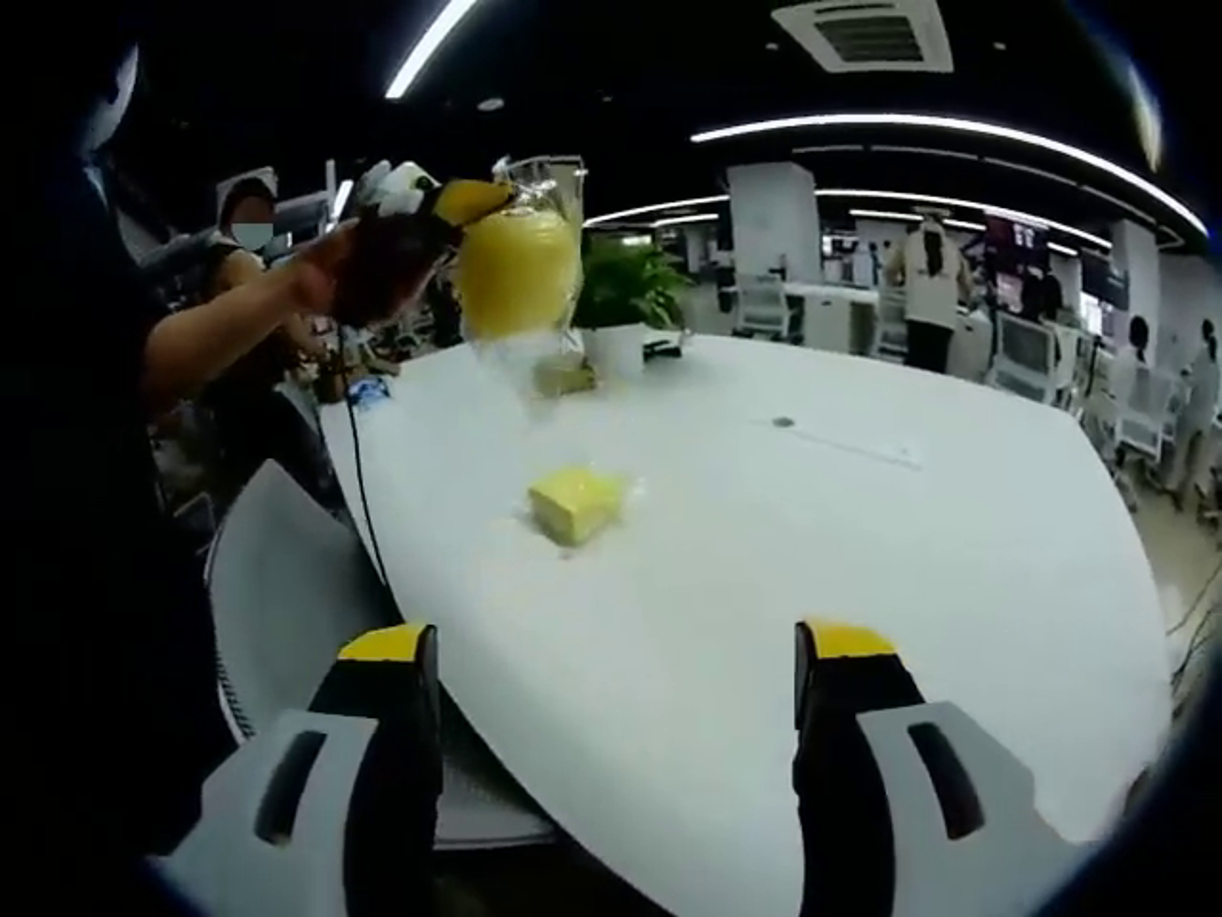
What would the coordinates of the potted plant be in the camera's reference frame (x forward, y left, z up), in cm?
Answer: (81.6, -3.6, 35.2)
